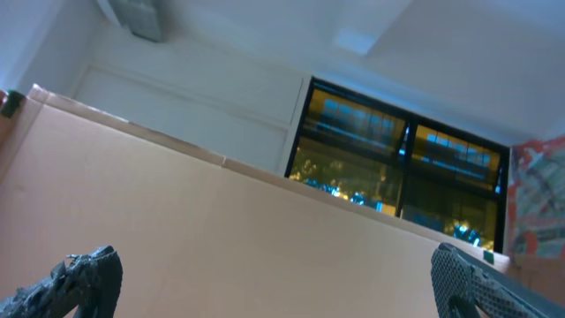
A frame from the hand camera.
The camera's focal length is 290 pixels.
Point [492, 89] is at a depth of 7.9 ft.
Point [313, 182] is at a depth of 8.8 ft.
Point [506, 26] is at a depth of 6.4 ft.
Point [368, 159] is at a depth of 9.2 ft.
